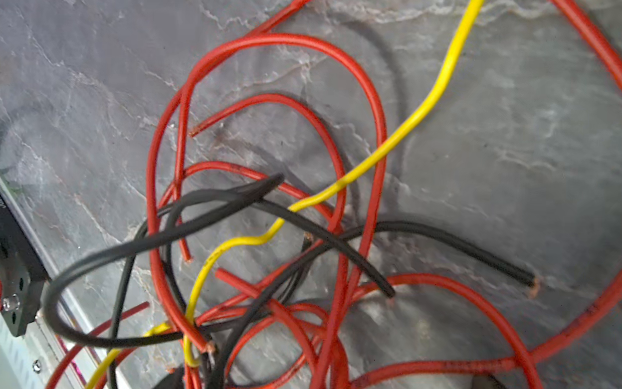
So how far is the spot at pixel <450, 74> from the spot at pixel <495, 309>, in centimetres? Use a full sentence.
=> The distance from the spot at pixel <450, 74> to the spot at pixel <495, 309> is 6.5 centimetres.
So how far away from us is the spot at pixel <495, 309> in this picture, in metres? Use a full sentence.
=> Relative to the camera, the spot at pixel <495, 309> sits at a depth of 0.093 metres.
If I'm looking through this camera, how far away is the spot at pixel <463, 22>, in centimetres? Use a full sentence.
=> Along the camera's viewing axis, the spot at pixel <463, 22> is 9.3 centimetres out.
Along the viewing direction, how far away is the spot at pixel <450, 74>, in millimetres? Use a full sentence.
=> Along the camera's viewing axis, the spot at pixel <450, 74> is 96 millimetres out.
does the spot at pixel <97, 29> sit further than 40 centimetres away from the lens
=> no
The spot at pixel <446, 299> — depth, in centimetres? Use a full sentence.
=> The z-distance from the camera to the spot at pixel <446, 299> is 10.3 centimetres.
